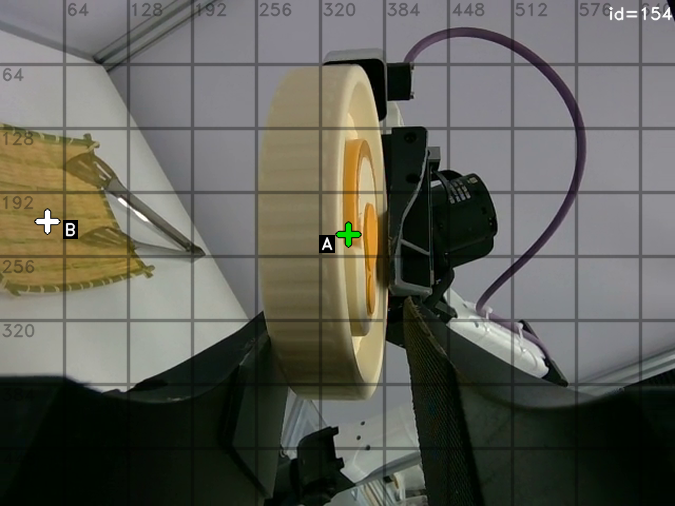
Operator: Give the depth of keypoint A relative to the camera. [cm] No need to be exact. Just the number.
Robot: 11
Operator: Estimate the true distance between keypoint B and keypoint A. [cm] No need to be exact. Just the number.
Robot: 50
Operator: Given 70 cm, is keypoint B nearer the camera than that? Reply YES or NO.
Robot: YES.
